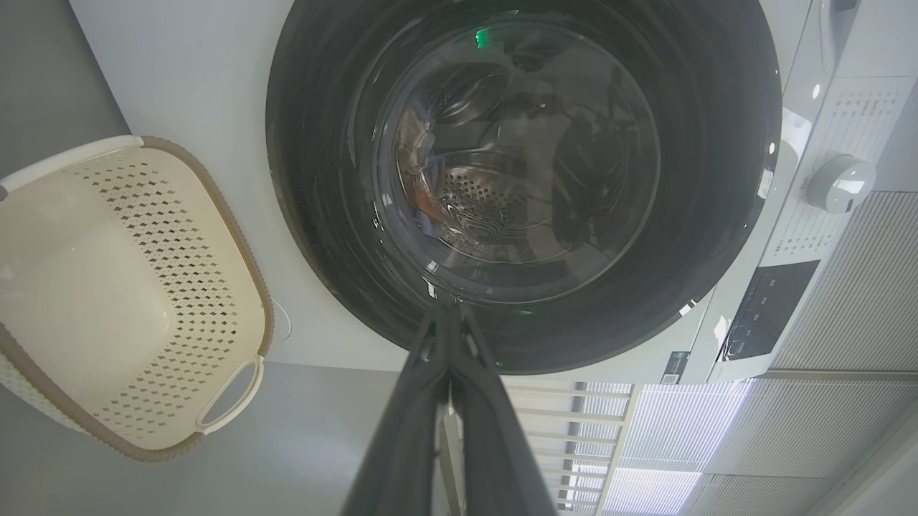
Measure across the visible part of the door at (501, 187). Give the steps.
Physical span ≈ 46.5 cm
Endpoints: (275, 187), (759, 187)
Apparent span = 759 − 275 = 484 px
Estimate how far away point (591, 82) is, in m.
0.33
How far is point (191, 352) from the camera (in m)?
0.44
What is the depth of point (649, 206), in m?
0.35
